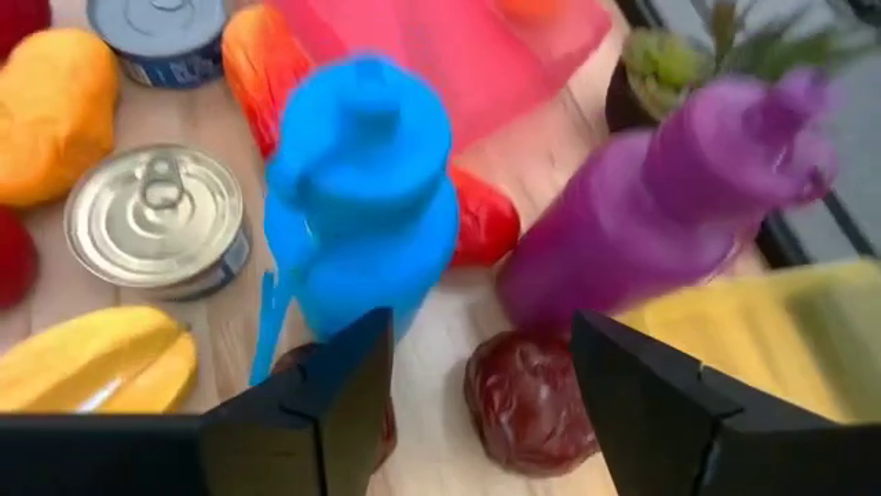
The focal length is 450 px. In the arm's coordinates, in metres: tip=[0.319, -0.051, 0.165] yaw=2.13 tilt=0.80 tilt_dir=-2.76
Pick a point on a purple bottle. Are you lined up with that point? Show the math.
Purple bottle: pixel (676, 207)
Spot straight below the gripper: (406, 400)
Offset right in the picture: about 0.081 m
Offset up in the picture: about 0.054 m
Picture right, in the arm's axes = (cos(yaw), sin(yaw)) = (cos(2.13), sin(2.13)) = (-0.531, 0.848)
Picture up, in the arm's axes = (-sin(yaw), cos(yaw)) = (-0.848, -0.531)
Move = offset right * picture right + offset up * picture up = 0.081 * (-0.531, 0.848) + 0.054 * (-0.848, -0.531) = (-0.089, 0.040) m
Goal = tip + move = (0.319, -0.051) + (-0.089, 0.040) = (0.230, -0.011) m
Distance to move = sqrt((-0.089)^2 + 0.040^2) = 0.098 m
Lined up (within 0.02 m)? 0.098 >= 0.02, so no
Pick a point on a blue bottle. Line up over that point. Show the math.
Blue bottle: pixel (366, 193)
Spot straight below the gripper: (406, 400)
Offset right in the picture: about -0.031 m
Offset up in the picture: about 0.031 m
Picture right, in the arm's axes = (cos(yaw), sin(yaw)) = (cos(2.13), sin(2.13)) = (-0.531, 0.848)
Picture up, in the arm's axes = (-sin(yaw), cos(yaw)) = (-0.848, -0.531)
Move = offset right * picture right + offset up * picture up = -0.031 * (-0.531, 0.848) + 0.031 * (-0.848, -0.531) = (-0.010, -0.043) m
Goal = tip + move = (0.319, -0.051) + (-0.010, -0.043) = (0.309, -0.094) m
Distance to move = sqrt((-0.010)^2 + (-0.043)^2) = 0.044 m
Lined up to begin with (within 0.02 m)? 0.044 >= 0.02, so no
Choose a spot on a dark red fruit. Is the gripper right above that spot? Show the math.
Dark red fruit: pixel (530, 393)
Spot straight below the gripper: (406, 400)
Offset right in the picture: about 0.053 m
Offset up in the picture: about -0.002 m
Picture right, in the arm's axes = (cos(yaw), sin(yaw)) = (cos(2.13), sin(2.13)) = (-0.531, 0.848)
Picture up, in the arm's axes = (-sin(yaw), cos(yaw)) = (-0.848, -0.531)
Move = offset right * picture right + offset up * picture up = 0.053 * (-0.531, 0.848) + (-0.002) * (-0.848, -0.531) = (-0.026, 0.046) m
Goal = tip + move = (0.319, -0.051) + (-0.026, 0.046) = (0.293, -0.005) m
Distance to move = sqrt((-0.026)^2 + 0.046^2) = 0.053 m
Lined up (within 0.02 m)? 0.053 >= 0.02, so no
